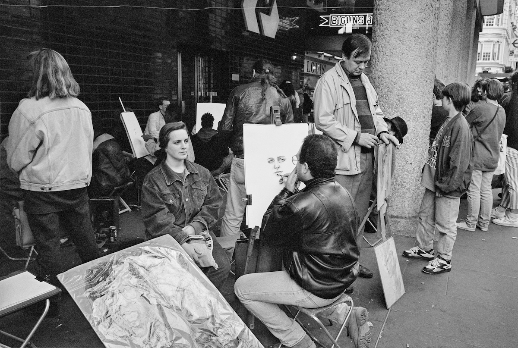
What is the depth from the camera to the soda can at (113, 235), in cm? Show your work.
Edges: (112, 225), (113, 242)
Physical size across the view ≈ 17.1 cm
Size in pixels = sqrt((113 - 112)^2 + (242 - 225)^2) = 17 px
Focal length ≈ 420 px
Depth = focal length * physical size / size in pixels = 420 * 17.1 / 17 = 422.5 cm
